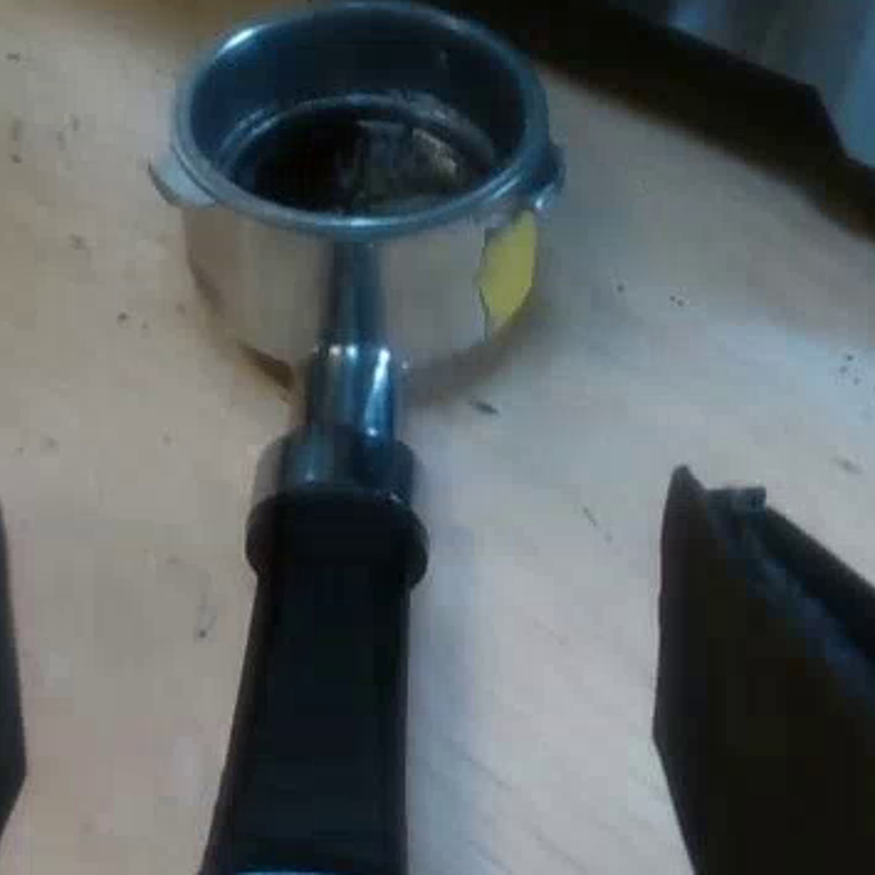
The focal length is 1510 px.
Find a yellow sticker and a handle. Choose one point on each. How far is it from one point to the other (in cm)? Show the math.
Yellow sticker: pixel (505, 275), depth: about 23.0 cm
Handle: pixel (315, 774), depth: about 17.6 cm
Difference across the image: about 6.6 cm
Depth difference = 23.0 - 17.6 = 5.4 cm
Total distance = sqrt(difference across the image^2 + depth difference^2) = sqrt(6.6^2 + 5.4^2) = 8.5 cm
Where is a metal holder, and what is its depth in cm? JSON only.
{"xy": [364, 169], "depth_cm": 25.3}
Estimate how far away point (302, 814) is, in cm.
17.2
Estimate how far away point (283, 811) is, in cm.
17.3
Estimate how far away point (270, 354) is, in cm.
23.5
